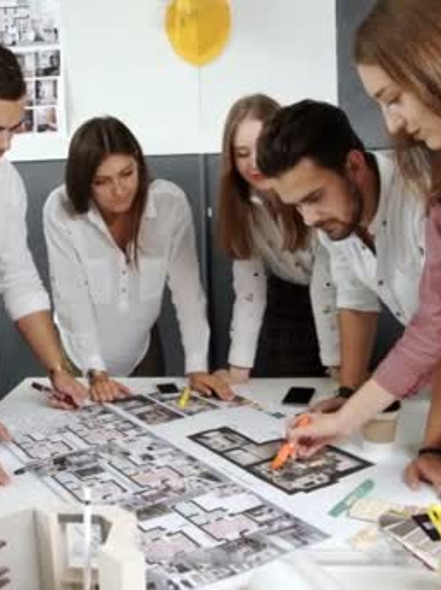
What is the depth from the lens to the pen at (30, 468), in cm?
137.5
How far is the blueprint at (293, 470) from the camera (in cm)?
134.8
